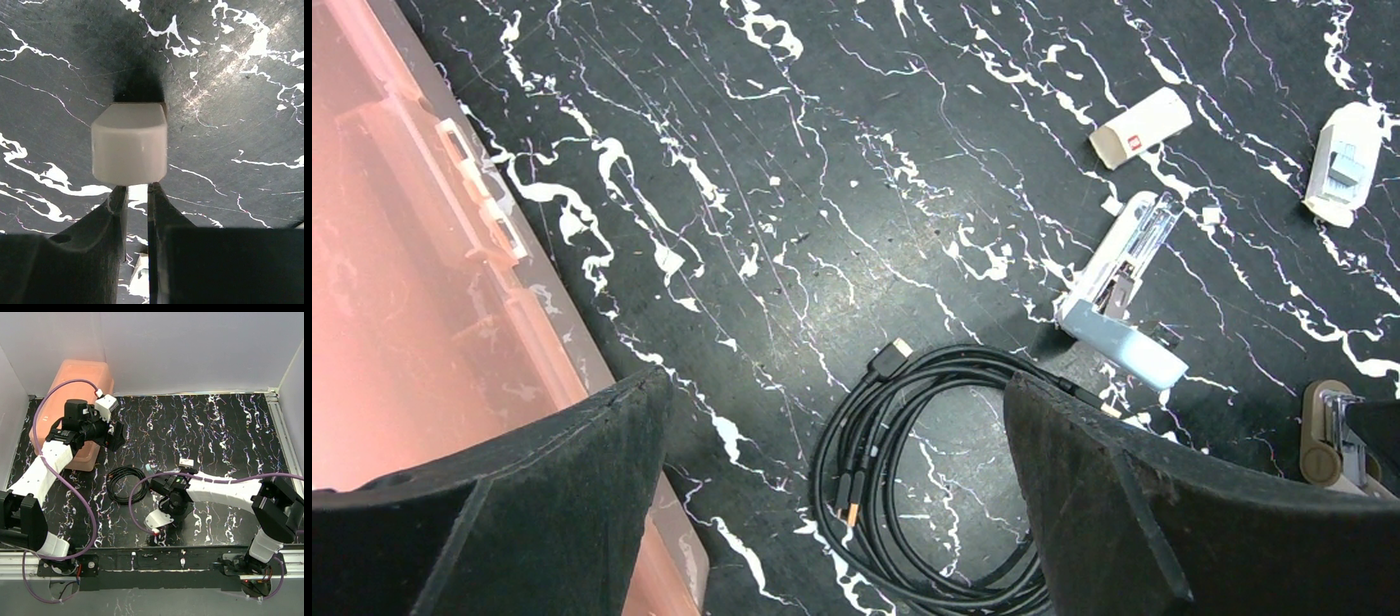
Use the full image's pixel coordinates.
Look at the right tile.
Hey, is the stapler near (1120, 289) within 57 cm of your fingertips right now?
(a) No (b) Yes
b
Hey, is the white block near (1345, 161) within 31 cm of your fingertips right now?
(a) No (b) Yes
a
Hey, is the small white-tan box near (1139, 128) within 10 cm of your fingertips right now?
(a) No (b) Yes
a
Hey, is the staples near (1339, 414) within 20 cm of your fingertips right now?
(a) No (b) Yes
a
